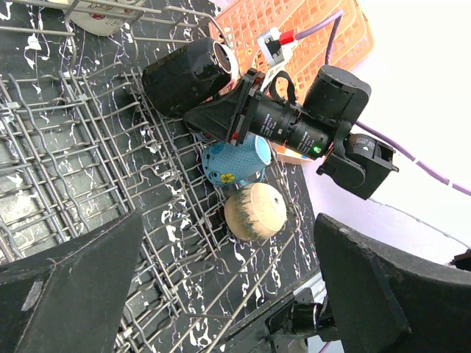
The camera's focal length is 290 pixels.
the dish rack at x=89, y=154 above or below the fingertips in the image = above
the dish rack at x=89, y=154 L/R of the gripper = left
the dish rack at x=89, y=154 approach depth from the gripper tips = 18 cm
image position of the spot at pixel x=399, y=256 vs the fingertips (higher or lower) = lower
